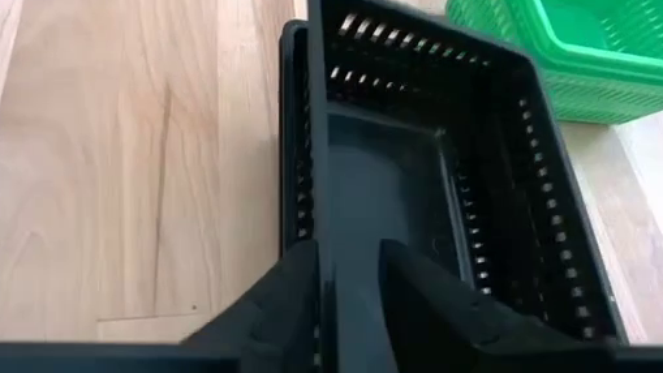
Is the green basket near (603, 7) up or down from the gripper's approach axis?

It's up in the gripper's frame.

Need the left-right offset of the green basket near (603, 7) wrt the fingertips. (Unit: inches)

8.1 inches right, roughly.

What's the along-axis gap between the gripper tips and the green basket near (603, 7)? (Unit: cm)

The green basket near (603, 7) is 23.6 centimetres ahead.

